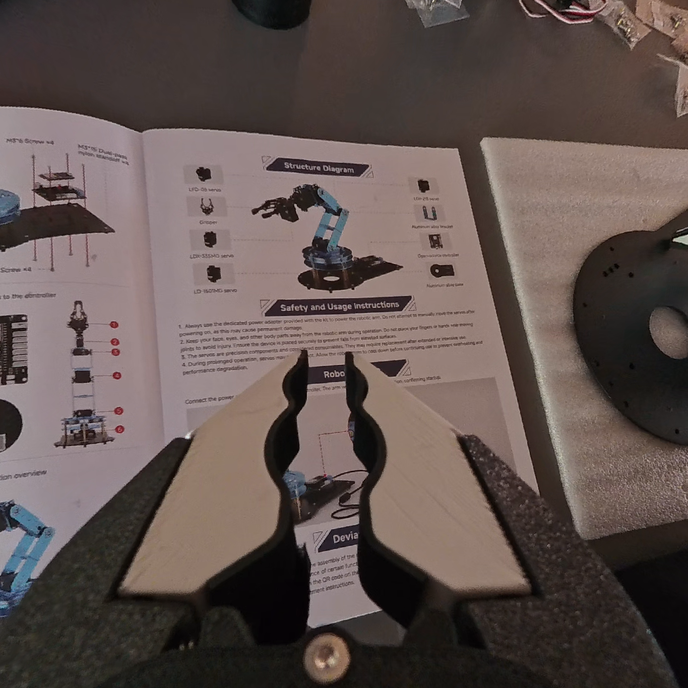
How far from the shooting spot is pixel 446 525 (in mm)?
70

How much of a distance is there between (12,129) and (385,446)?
0.868 ft

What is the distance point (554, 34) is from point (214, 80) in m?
0.29

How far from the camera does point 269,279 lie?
24.2cm

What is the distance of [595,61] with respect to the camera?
1.257ft

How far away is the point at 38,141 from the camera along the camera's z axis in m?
0.23

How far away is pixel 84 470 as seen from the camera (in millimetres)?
179

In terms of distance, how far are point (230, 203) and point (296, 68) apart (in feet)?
0.39

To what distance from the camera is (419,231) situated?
0.28m

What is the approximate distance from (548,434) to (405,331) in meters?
0.11

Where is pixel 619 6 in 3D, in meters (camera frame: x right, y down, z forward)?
(0.245, -0.294, 0.414)

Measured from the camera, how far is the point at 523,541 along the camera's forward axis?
6.8cm

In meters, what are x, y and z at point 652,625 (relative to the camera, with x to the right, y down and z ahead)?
(0.167, 0.154, 0.205)

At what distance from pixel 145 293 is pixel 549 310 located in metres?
0.25

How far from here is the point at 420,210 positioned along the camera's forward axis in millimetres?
288

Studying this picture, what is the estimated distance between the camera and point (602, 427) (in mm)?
262

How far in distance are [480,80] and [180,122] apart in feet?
0.74

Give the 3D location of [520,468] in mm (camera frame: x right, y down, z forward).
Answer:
(108, 78, 241)
